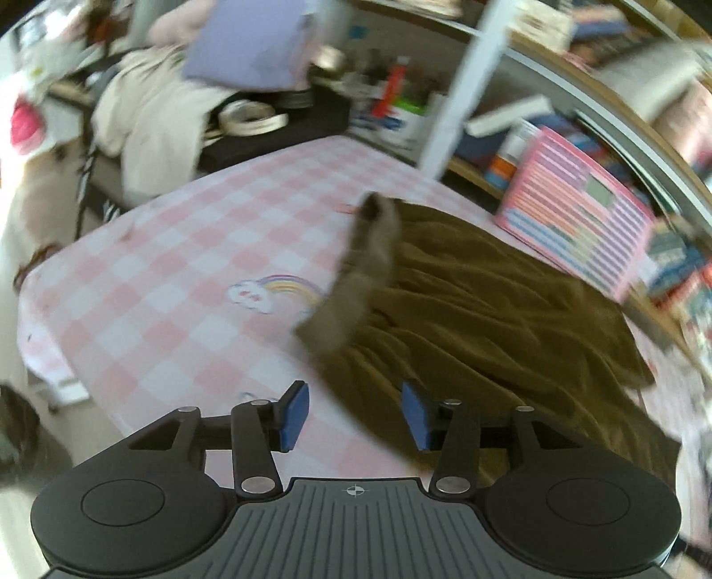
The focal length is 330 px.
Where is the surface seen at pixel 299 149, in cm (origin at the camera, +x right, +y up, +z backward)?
(-9.0, 24.9, -47.9)

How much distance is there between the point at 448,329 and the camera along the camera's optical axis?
0.908 ft

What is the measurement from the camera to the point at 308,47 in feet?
1.317

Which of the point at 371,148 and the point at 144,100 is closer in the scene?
the point at 144,100

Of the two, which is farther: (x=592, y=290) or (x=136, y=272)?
(x=592, y=290)

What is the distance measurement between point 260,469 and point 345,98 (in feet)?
2.239

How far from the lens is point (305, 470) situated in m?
0.179

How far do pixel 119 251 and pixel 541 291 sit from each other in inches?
18.63

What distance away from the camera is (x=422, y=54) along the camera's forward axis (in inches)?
25.86

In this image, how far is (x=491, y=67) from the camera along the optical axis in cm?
42.0

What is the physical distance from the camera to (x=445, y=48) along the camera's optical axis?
0.625m

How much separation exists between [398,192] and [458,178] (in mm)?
228

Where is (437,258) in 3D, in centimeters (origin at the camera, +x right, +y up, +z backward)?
(8.3, 5.1, -33.5)

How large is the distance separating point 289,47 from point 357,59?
35.9cm

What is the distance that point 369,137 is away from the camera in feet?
2.105

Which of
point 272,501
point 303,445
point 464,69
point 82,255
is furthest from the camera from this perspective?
point 464,69

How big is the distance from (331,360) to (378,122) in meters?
0.601

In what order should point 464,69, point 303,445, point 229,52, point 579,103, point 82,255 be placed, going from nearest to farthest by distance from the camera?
point 303,445
point 82,255
point 229,52
point 464,69
point 579,103

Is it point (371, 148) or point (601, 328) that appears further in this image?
point (371, 148)

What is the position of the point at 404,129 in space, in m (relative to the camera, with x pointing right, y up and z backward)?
(0.096, 0.360, -0.599)

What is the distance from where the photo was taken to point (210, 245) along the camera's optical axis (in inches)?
10.97

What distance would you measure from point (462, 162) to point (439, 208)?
17.6 cm

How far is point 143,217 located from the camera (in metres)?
0.273
